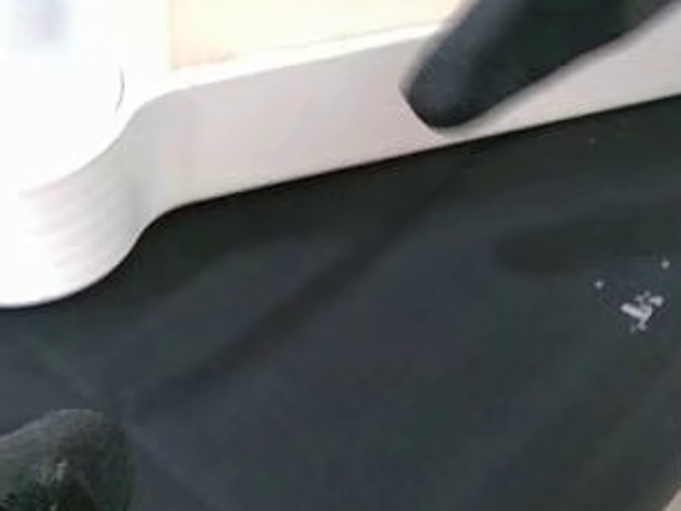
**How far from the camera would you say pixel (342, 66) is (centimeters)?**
20.7 centimeters

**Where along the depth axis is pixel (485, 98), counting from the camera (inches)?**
6.6 inches

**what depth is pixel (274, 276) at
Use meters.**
0.230 meters

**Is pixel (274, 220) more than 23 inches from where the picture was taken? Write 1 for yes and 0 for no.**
0

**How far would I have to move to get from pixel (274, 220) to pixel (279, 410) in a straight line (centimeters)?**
5.9 centimeters

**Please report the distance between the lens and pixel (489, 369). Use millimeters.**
215 millimeters

